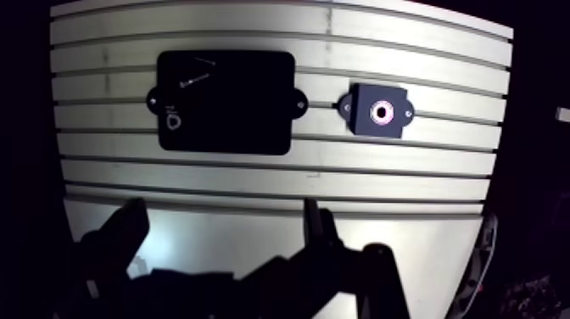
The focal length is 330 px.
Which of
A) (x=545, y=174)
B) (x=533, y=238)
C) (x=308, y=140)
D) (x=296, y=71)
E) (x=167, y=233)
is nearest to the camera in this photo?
(x=296, y=71)

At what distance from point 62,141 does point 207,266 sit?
0.352 meters

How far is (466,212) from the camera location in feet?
1.753

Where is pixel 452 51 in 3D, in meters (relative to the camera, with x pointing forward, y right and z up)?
(0.437, 0.269, 0.184)

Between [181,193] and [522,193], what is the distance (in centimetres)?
184.2

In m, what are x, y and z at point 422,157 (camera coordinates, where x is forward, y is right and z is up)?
(0.498, 0.231, 0.018)

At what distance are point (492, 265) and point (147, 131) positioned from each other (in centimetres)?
205.2

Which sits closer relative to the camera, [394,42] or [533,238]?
[394,42]

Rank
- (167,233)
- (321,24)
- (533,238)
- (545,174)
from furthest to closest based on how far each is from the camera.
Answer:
(533,238)
(545,174)
(167,233)
(321,24)

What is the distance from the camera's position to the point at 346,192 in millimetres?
519

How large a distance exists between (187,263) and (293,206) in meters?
0.220

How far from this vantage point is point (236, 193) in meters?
0.522

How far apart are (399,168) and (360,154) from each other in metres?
0.072

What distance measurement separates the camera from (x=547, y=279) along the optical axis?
170.0 centimetres

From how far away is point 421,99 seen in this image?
465 mm

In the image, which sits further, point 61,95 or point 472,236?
point 472,236

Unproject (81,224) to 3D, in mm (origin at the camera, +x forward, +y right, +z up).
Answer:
(530, -384, -107)

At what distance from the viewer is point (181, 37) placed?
1.429 feet

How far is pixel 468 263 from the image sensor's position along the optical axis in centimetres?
56.5

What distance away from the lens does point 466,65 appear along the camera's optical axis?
444mm

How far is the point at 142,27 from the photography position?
42.7cm

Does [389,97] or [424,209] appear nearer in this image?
[389,97]

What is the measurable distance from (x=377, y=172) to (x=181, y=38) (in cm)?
37.0
